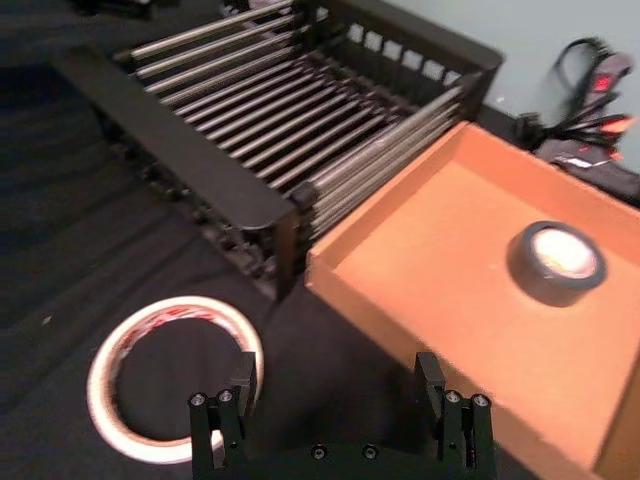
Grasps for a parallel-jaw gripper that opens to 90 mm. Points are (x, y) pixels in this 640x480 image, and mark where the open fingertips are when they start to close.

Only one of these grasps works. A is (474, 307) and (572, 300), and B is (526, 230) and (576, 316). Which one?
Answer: B

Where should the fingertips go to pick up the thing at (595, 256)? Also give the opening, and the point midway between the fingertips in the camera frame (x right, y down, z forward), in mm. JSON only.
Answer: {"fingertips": [[500, 235], [601, 307]], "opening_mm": 82, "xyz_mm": [165, 17, 285]}

